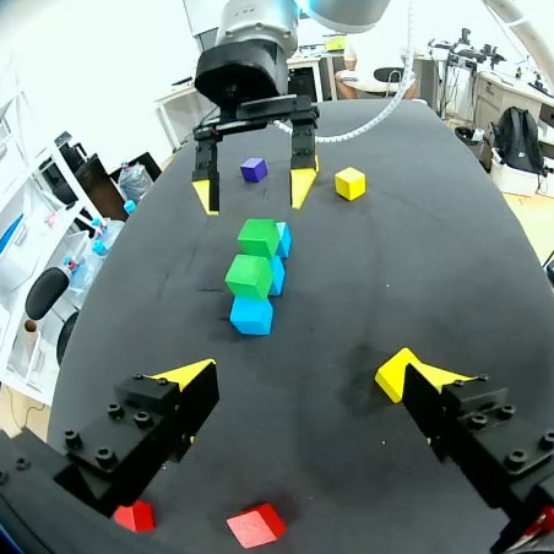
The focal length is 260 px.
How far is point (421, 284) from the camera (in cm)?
25.1
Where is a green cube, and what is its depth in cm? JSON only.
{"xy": [250, 276], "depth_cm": 21.3}
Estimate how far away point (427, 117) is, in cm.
51.8
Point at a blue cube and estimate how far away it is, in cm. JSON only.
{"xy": [253, 314], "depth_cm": 22.3}
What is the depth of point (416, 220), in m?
0.31
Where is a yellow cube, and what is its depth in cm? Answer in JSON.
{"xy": [351, 182], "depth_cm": 32.1}
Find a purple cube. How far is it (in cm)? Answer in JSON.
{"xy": [255, 169], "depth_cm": 38.7}
